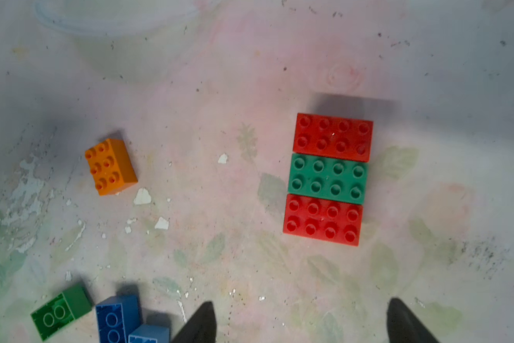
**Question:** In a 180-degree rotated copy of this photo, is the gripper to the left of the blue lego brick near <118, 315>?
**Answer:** yes

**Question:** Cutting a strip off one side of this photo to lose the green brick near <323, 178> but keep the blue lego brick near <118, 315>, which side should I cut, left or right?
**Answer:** right

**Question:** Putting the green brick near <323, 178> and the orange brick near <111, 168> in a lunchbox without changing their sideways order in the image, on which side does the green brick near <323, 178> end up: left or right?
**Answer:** right

